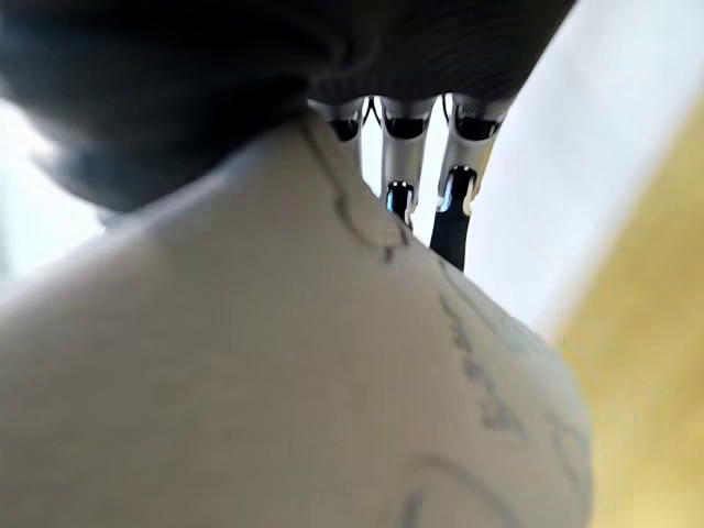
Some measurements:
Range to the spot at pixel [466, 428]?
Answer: 6.9 centimeters
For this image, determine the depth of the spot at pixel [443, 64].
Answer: 5.6 centimeters
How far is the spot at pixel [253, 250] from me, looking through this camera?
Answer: 5.1 centimeters
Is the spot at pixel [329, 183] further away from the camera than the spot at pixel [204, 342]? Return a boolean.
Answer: true
